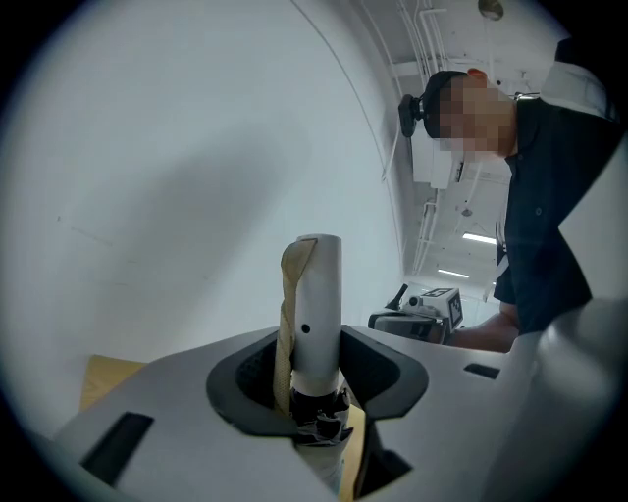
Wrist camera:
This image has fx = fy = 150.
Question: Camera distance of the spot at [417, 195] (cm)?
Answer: 276.4 centimeters

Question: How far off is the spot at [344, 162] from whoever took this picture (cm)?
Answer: 68.1 centimeters

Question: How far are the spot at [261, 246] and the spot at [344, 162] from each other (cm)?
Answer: 59.7 centimeters

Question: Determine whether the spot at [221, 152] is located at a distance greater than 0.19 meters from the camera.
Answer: yes

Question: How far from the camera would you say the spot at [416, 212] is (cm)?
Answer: 327.5 centimeters

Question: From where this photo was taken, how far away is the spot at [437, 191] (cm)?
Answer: 194.0 centimeters

